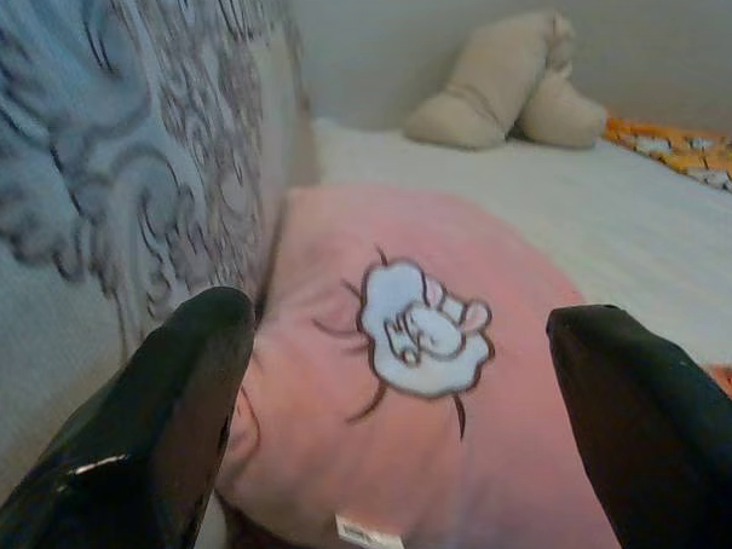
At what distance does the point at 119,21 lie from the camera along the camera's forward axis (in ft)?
0.460

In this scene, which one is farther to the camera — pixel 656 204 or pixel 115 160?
pixel 656 204

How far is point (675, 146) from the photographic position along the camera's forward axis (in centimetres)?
127.0

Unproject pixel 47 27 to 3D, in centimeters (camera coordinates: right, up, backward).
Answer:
(-6.9, 5.3, -10.6)

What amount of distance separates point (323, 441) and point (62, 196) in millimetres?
145

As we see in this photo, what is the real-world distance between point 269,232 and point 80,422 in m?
0.312

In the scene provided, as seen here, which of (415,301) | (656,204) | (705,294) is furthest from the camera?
(656,204)

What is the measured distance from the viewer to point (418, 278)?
0.288m

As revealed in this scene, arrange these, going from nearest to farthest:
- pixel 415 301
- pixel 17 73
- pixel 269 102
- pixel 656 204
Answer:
pixel 17 73
pixel 415 301
pixel 269 102
pixel 656 204

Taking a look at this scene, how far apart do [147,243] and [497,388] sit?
0.594 feet

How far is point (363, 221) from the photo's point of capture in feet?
1.150

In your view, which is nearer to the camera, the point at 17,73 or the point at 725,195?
the point at 17,73

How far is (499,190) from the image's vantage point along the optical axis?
0.909 metres

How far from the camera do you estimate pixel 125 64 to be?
139 mm

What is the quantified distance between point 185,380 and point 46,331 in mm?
44

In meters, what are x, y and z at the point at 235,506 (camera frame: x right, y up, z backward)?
(-0.056, -0.099, -0.209)

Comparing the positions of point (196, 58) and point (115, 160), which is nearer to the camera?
point (115, 160)

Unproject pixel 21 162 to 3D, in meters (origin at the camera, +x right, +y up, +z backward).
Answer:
(-0.065, 0.021, -0.093)

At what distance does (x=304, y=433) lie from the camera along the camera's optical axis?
0.685 ft

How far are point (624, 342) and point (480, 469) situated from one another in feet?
0.543

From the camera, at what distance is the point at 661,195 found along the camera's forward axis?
3.093ft

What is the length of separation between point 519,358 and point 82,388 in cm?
21.9

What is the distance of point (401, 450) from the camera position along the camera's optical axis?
8.59 inches
